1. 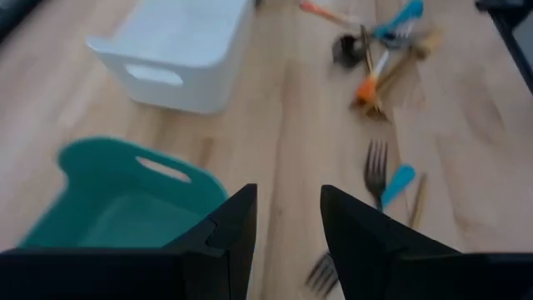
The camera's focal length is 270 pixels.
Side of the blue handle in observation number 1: right.
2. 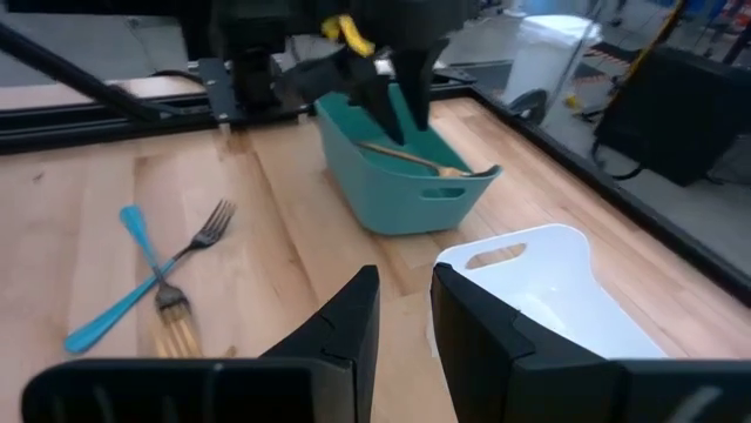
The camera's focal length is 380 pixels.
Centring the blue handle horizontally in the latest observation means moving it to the right.
